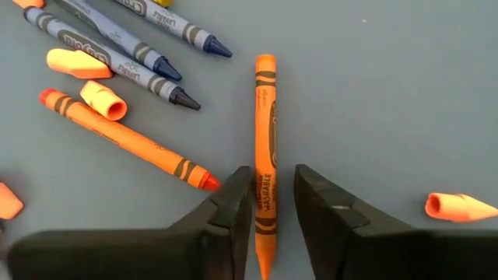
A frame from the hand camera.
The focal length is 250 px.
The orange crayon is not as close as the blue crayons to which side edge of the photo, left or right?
Left.
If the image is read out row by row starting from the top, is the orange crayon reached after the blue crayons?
Yes.
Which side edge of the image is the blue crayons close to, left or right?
Left.
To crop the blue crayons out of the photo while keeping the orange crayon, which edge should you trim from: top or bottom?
Top.
